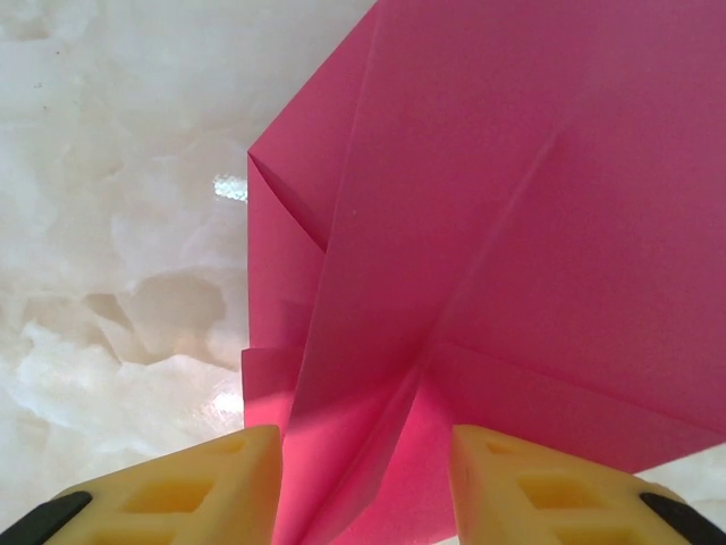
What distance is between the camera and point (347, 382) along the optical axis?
102 millimetres

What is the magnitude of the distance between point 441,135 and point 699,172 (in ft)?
0.17

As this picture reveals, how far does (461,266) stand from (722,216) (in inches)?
2.11

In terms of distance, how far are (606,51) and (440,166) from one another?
41mm

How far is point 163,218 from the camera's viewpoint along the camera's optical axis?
112 mm

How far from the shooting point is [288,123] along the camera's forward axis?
10.3 cm

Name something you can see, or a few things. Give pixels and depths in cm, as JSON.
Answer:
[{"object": "paper plane", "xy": [477, 227], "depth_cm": 9.8}]

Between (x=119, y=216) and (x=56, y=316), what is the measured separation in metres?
0.04

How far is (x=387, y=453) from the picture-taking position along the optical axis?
10.5 centimetres

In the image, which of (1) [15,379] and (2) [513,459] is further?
(1) [15,379]

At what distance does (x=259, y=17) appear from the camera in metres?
0.10

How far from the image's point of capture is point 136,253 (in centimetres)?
11.5

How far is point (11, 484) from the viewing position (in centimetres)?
13.8

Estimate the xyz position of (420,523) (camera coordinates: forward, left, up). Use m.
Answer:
(0.109, -0.014, -0.061)

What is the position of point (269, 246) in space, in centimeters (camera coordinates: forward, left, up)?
(11.0, 2.3, 0.7)

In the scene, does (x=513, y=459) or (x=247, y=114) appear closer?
(x=513, y=459)

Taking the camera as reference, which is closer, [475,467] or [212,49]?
[475,467]

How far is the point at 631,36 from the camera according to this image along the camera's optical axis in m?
0.09
